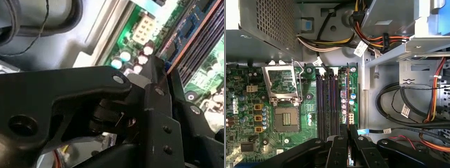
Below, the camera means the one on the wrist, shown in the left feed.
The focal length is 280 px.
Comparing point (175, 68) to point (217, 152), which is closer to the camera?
point (217, 152)

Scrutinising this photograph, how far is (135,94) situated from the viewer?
0.119 m

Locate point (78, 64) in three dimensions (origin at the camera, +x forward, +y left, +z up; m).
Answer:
(0.238, 0.028, 0.017)

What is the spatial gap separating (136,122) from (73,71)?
0.098 ft

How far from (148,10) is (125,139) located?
0.350 feet

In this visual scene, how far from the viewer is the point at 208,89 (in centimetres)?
23.2

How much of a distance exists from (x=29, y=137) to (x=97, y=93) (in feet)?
0.116

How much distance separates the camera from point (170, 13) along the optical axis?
0.654 ft

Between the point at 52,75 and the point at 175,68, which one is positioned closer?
the point at 52,75

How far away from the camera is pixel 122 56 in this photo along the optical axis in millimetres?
217

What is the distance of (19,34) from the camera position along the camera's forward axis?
0.227m

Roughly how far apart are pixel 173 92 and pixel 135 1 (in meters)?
0.082

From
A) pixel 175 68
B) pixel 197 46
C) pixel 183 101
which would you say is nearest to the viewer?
pixel 183 101

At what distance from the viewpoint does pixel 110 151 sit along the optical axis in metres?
0.083

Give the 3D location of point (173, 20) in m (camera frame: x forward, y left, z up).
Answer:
(0.203, -0.046, 0.048)

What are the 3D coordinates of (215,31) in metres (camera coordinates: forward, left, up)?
(0.200, -0.078, 0.039)

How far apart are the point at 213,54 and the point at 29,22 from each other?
15.2 cm

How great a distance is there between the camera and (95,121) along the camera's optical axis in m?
0.108

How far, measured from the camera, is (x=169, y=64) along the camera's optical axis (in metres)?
0.153

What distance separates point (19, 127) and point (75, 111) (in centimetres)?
2.7

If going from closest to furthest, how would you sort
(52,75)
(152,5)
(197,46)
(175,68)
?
(52,75)
(175,68)
(152,5)
(197,46)

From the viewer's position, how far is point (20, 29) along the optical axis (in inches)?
8.70

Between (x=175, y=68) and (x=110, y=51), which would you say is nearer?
(x=175, y=68)
